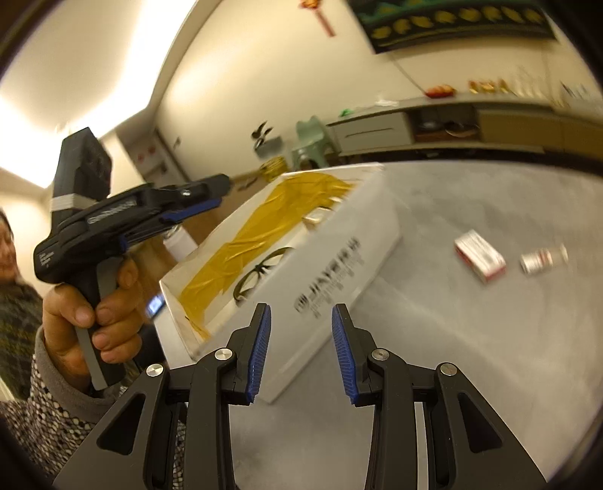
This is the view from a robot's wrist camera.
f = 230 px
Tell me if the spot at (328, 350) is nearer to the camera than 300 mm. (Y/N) Y
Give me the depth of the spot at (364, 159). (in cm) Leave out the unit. 183.4
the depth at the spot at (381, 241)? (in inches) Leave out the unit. 11.5
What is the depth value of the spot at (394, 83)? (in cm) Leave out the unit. 128.9
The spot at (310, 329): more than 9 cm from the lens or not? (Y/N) Y
